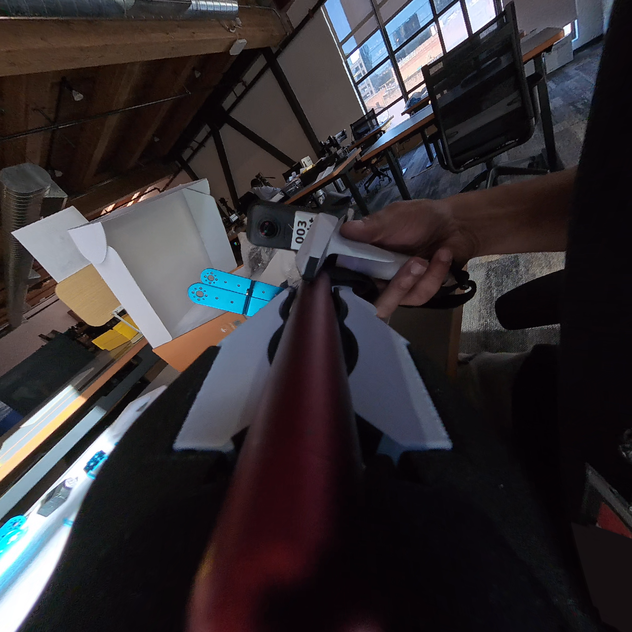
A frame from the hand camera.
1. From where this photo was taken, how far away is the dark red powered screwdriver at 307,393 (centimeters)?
about 6.1 cm
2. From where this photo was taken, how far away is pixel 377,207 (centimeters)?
about 350.9 cm
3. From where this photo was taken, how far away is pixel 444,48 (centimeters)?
about 438.9 cm
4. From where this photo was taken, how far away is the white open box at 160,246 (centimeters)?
about 63.7 cm
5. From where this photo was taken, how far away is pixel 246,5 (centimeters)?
about 402.6 cm
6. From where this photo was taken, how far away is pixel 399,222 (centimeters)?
about 20.3 cm
